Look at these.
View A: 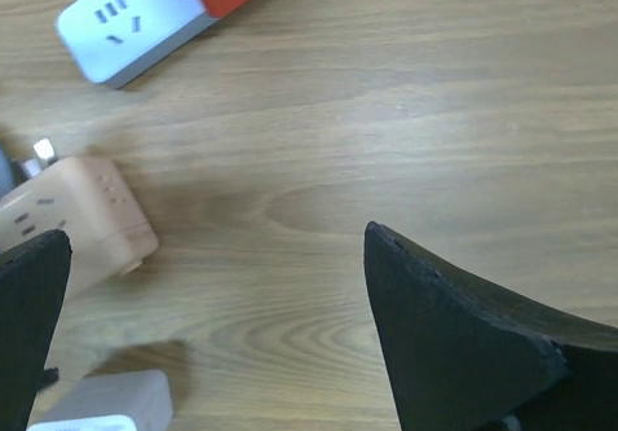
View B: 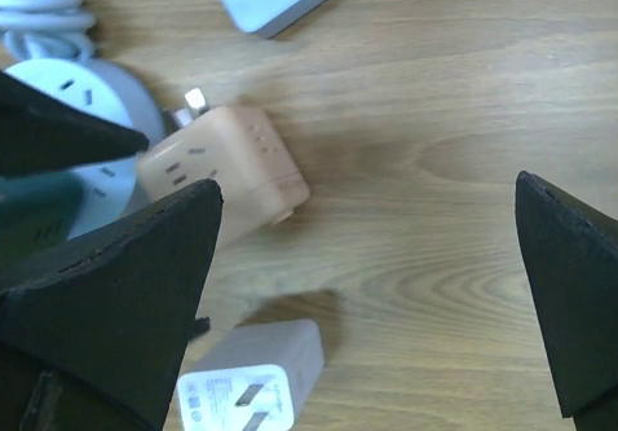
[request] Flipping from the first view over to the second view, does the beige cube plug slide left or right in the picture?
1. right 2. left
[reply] 1
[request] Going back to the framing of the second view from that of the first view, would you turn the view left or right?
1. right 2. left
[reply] 2
